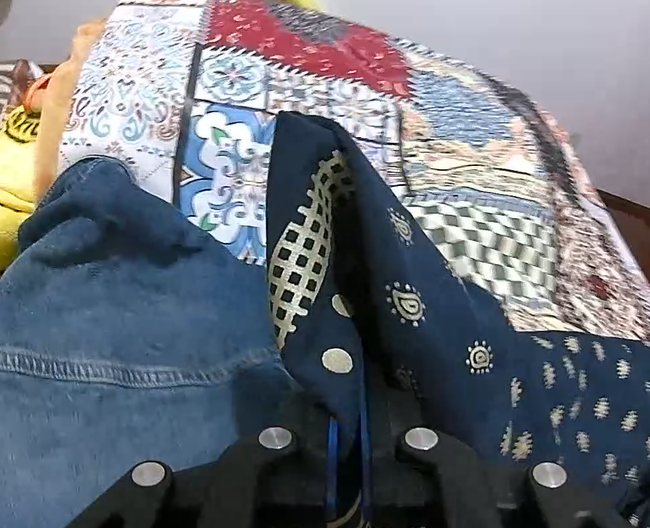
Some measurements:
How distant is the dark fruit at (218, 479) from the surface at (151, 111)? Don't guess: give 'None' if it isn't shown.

None

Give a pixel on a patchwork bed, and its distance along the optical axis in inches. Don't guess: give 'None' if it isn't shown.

(322, 71), 15.3 inches

